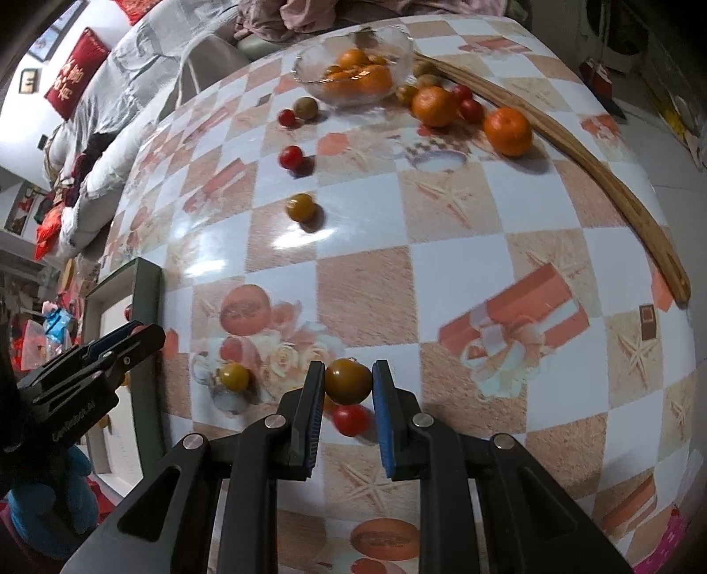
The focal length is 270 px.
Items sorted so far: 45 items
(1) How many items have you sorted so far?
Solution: I have sorted 45 items so far.
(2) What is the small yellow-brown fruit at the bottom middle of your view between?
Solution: It is between the two tips of your gripper.
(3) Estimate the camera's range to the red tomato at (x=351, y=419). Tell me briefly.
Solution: Depth: 14.3 centimetres.
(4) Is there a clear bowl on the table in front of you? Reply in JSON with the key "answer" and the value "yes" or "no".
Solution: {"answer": "yes"}
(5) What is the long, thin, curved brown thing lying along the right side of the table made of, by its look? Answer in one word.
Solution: Wood
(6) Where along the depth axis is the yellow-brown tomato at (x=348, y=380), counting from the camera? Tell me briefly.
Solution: The depth is 11.1 centimetres.
